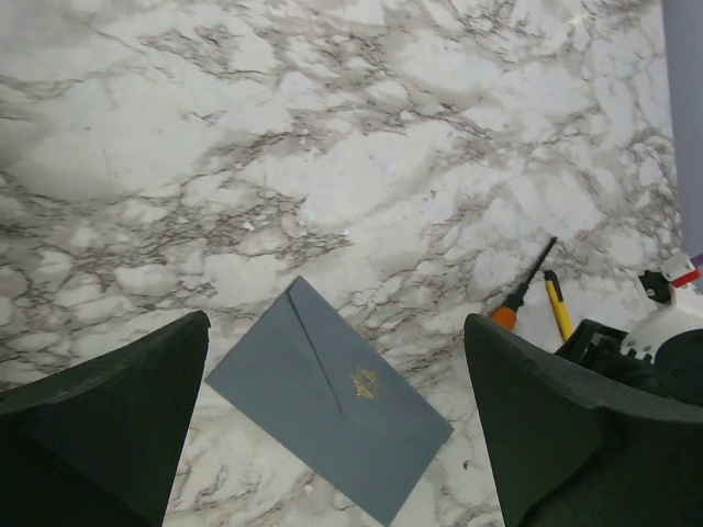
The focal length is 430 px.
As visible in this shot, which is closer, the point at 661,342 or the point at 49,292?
the point at 49,292

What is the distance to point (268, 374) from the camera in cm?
34.5

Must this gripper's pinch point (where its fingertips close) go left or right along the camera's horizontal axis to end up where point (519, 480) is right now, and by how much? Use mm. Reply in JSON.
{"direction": "right", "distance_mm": 46}

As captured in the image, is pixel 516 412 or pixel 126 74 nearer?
pixel 516 412

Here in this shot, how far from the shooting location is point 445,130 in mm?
434

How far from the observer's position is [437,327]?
16.72 inches

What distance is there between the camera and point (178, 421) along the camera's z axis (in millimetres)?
123

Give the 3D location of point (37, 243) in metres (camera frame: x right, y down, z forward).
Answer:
(-0.206, -0.017, 0.276)

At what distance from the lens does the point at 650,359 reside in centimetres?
32.0

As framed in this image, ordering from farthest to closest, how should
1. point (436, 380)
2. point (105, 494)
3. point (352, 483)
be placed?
1. point (436, 380)
2. point (352, 483)
3. point (105, 494)

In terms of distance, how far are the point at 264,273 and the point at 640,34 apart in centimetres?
63.5

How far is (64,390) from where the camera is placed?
0.08 m

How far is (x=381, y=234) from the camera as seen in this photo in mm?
397

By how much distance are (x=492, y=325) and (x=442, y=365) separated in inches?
12.26

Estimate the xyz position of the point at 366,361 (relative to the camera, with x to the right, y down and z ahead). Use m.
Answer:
(0.010, 0.083, 0.385)

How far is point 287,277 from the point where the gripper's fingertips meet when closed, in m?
0.21

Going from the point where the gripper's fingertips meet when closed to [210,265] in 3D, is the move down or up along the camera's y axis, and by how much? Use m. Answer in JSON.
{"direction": "up", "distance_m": 0.022}

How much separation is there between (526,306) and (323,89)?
12.47 inches

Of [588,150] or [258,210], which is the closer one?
[258,210]

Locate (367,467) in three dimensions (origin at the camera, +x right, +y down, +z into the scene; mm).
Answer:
(11, 177, 383)

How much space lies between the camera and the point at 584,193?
535 millimetres

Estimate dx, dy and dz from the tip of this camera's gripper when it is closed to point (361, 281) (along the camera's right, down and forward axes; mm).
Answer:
(13, -7, 237)

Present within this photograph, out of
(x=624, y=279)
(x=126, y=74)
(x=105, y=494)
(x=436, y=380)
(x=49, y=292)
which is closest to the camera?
(x=105, y=494)

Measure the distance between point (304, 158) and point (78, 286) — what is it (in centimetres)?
19.3

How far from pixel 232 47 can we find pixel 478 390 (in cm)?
32.4

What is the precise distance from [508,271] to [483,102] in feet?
0.60

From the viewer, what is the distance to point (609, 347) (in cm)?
32.8
